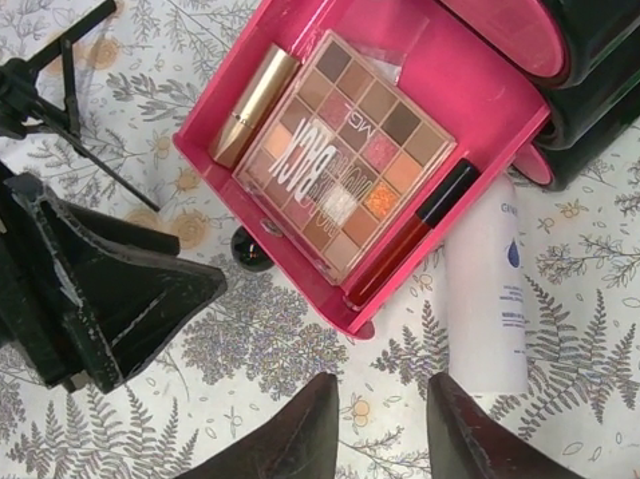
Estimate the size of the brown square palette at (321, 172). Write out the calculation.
True span ≈ 10.1 cm
Endpoints: (280, 219), (396, 88)
Span in the image = √((396 − 280)² + (219 − 88)²) = 175 px
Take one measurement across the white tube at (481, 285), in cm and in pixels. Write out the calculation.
True span ≈ 4.2 cm
Endpoints: (447, 287), (522, 284)
Span in the image = √((522 − 447)² + (287 − 284)²) = 75 px
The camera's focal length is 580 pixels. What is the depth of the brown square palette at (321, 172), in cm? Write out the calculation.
Depth = focal length × true span / span in the image = 580 × 10.1 / 175 = 33.5 cm
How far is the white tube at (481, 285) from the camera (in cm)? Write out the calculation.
Depth = focal length × true span / span in the image = 580 × 4.2 / 75 = 32.5 cm
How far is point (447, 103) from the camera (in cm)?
31.2
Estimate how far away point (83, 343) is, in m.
0.245
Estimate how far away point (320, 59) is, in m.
0.331
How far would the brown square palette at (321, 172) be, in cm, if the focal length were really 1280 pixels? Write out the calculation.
Depth = focal length × true span / span in the image = 1280 × 10.1 / 175 = 73.9 cm
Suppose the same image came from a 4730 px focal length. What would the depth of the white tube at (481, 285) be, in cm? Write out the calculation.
Depth = focal length × true span / span in the image = 4730 × 4.2 / 75 = 264.9 cm
